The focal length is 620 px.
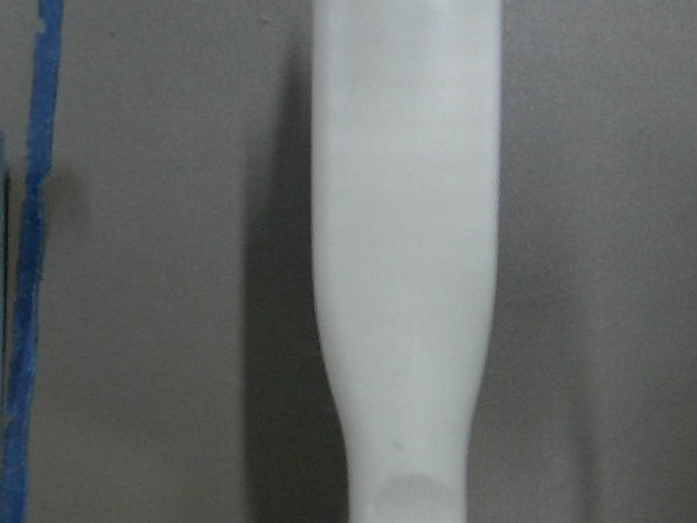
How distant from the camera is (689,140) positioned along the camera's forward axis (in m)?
0.223

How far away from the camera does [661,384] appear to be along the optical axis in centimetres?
21.7

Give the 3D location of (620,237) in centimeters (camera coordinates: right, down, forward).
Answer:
(9.6, -0.8, 22.1)

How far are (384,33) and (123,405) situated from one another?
16.2cm

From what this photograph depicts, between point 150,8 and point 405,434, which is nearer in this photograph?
point 405,434

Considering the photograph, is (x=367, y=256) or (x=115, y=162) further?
(x=115, y=162)

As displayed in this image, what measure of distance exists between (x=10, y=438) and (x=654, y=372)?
9.00 inches

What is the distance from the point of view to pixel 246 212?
22.5cm

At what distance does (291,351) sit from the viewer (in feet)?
0.725

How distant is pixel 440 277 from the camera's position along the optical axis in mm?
128

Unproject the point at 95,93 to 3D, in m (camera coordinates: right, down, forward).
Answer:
(-0.094, -0.062, 0.230)

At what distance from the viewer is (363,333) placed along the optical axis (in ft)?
0.422

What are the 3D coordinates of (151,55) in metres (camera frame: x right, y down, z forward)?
(-0.073, -0.076, 0.230)

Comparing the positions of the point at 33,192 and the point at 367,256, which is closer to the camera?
the point at 367,256

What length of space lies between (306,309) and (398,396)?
9.9 cm

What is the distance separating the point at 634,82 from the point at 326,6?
14.3 cm

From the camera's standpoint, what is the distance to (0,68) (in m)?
0.231

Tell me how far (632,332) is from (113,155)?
196 mm

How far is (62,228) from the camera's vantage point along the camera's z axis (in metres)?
0.226

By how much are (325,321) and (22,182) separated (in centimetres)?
15.5

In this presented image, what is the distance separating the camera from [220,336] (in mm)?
222
